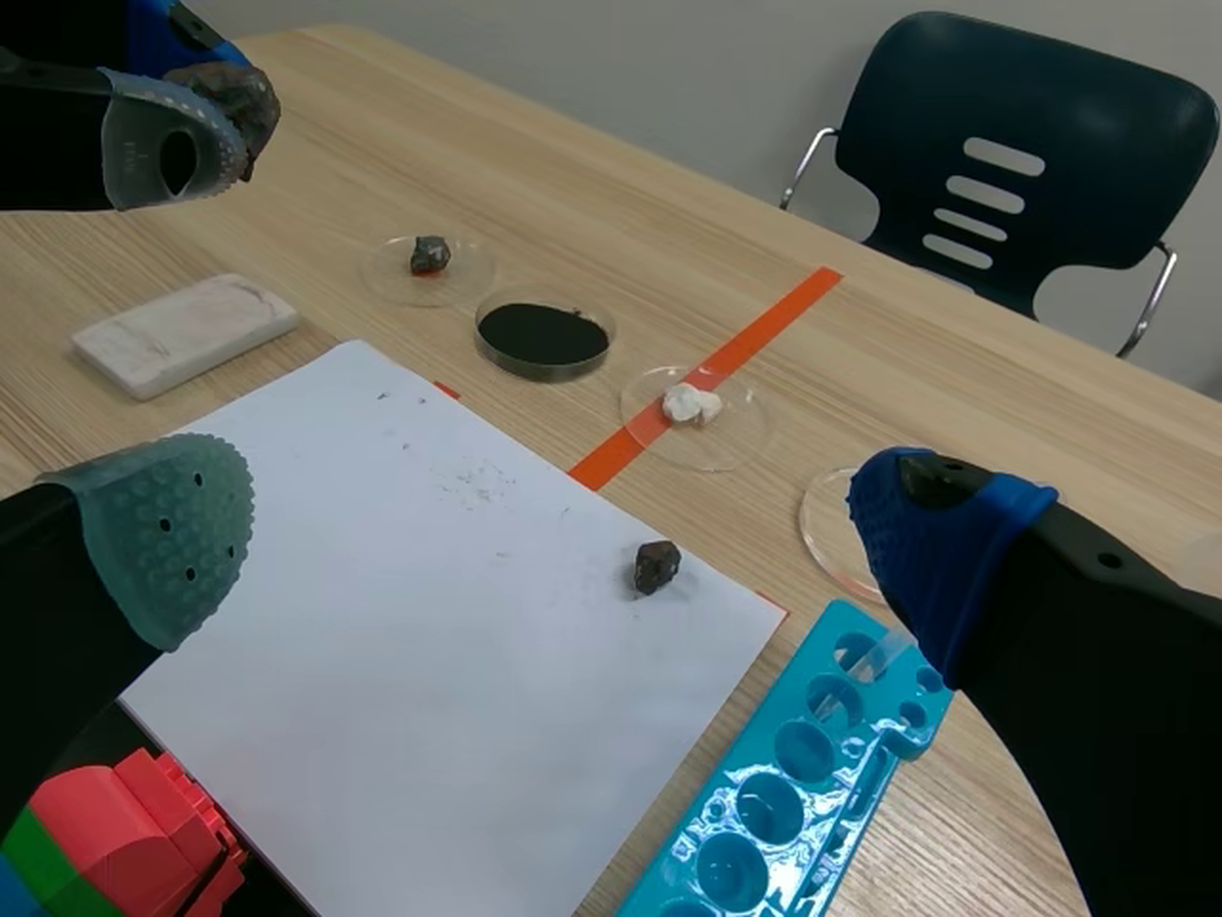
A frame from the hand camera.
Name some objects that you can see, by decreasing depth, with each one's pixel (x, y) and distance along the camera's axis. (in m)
- dark blue chair: [995, 159]; 1.063 m
- clear petri dish: [468, 277]; 0.522 m
- petri dish with black powder: [535, 335]; 0.476 m
- clear petri dish: [743, 426]; 0.449 m
- white rock: [684, 404]; 0.436 m
- orange tape strip: [625, 446]; 0.421 m
- clear petri dish: [827, 530]; 0.396 m
- white paper sheet: [432, 679]; 0.309 m
- red plastic block: [140, 774]; 0.232 m
- blue tube rack: [779, 822]; 0.216 m
- red plastic block: [100, 826]; 0.213 m

